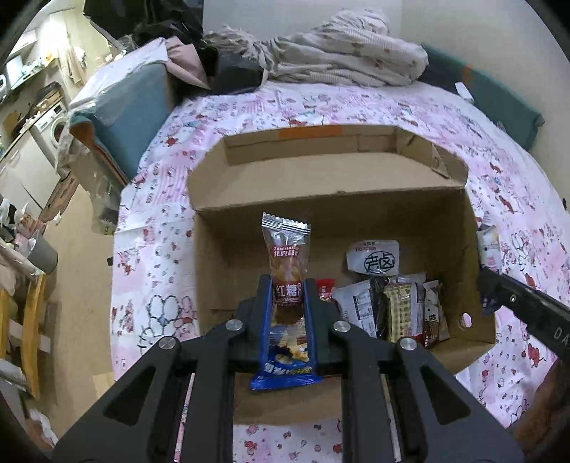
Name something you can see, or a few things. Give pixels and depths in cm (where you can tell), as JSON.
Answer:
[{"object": "open cardboard box", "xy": [474, 228], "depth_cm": 17.2}, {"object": "bed", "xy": [150, 249], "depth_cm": 31.5}, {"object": "brown clear-wrapped snack", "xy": [287, 264]}]

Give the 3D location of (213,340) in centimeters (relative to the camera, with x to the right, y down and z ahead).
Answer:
(-2.6, 4.1, 6.9)

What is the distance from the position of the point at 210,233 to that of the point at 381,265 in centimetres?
19.9

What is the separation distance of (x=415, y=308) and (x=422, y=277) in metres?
0.041

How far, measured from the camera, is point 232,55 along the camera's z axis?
0.656m

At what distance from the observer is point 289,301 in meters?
0.113

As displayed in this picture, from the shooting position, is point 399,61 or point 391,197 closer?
point 391,197

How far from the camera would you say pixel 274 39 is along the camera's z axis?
2.682ft

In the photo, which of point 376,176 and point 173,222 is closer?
point 376,176

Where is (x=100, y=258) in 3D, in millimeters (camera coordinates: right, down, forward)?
(-826, 136, 711)

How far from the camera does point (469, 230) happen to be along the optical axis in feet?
0.593

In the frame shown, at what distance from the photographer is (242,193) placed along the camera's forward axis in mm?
193

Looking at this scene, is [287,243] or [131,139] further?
[131,139]

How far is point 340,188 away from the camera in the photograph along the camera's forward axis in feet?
0.592

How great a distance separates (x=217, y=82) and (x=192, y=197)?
0.696 metres

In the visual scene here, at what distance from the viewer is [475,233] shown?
0.561 ft

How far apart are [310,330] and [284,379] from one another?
0.498 ft

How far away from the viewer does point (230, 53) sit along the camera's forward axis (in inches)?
25.77
